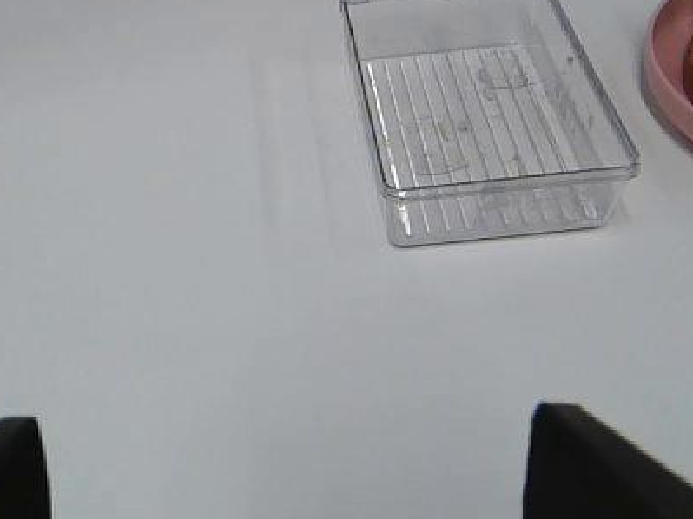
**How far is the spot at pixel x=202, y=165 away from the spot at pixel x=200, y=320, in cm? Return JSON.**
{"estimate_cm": 11.9}

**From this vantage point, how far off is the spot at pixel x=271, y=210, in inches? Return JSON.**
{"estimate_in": 19.6}

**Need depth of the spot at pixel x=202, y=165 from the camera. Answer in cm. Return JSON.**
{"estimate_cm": 52.3}

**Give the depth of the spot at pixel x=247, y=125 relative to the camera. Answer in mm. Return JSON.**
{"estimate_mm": 547}

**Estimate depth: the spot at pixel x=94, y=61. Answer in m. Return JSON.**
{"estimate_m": 0.590}

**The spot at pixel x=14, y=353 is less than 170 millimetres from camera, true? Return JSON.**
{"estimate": false}

